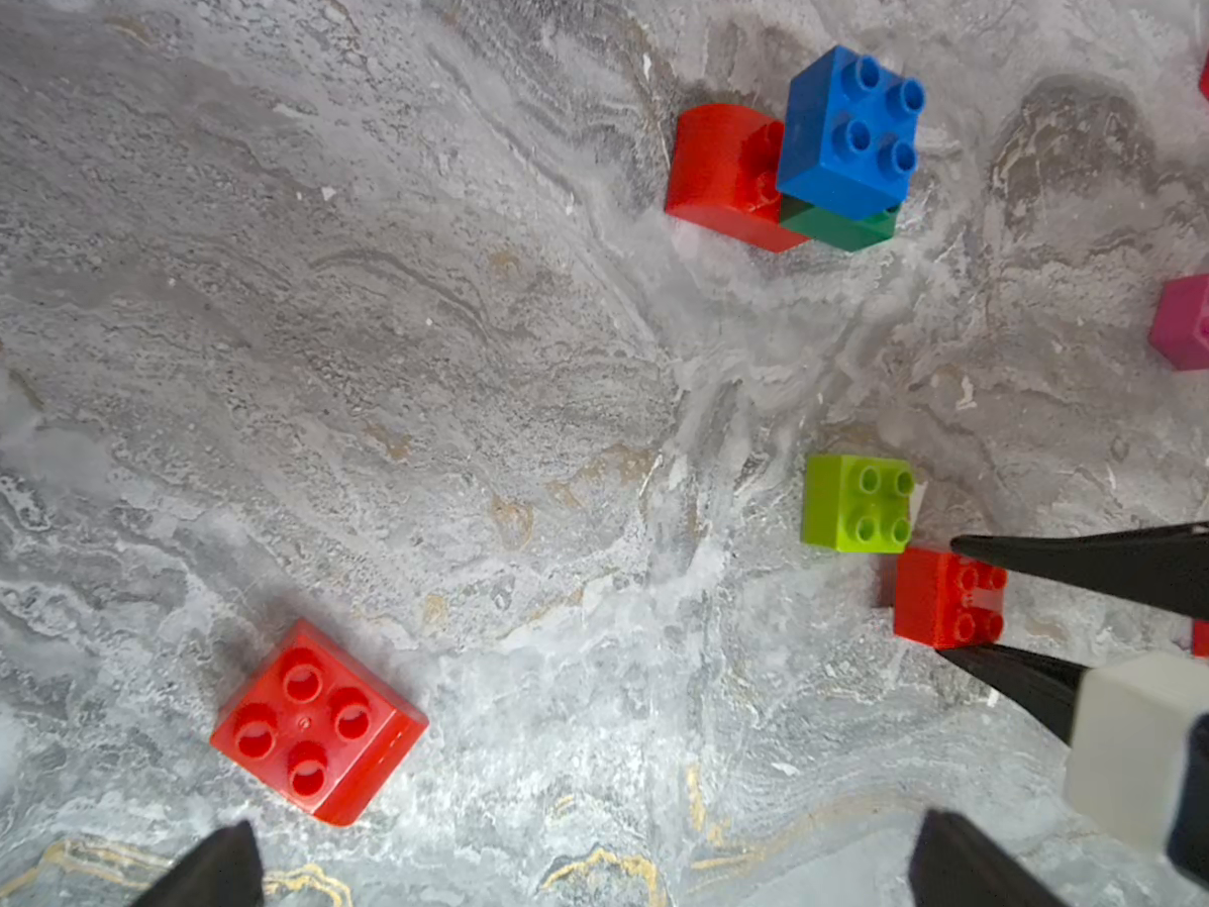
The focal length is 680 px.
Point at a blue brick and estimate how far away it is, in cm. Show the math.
Location: (850, 161)
Edge pixels: (786, 125), (913, 142)
Span in the image = sqrt((913 - 786)^2 + (142 - 125)^2) = 128 px
Physical span: about 3.4 cm
Distance from the camera = focal length * physical span / span in the image = 680 * 3.4 / 128 = 18.1 cm
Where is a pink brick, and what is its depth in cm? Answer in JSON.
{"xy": [1201, 320], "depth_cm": 30.8}
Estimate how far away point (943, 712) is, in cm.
27.9
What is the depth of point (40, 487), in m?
0.16
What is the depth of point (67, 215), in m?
0.17
